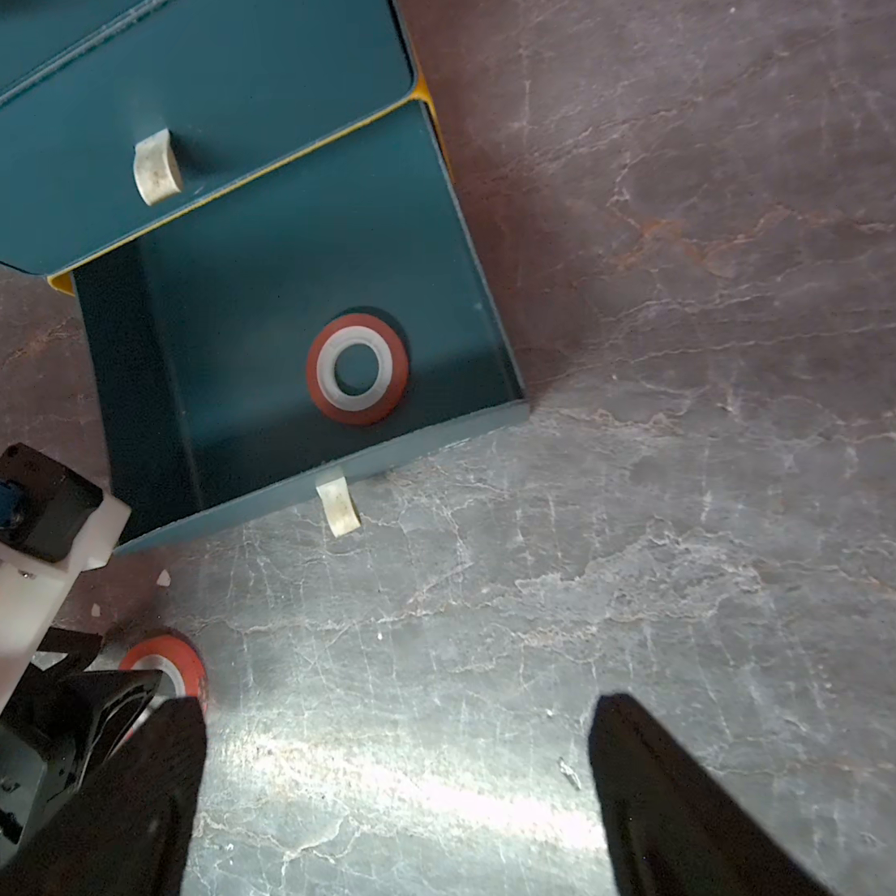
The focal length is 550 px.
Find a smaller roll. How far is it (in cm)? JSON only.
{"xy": [353, 330], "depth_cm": 27.8}
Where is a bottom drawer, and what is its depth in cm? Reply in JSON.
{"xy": [207, 306], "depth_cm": 31.0}
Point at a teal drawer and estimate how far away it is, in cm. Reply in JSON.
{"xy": [261, 62], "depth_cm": 17.7}
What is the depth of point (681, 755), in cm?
7.3
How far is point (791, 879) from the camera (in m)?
0.052
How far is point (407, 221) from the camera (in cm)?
28.1
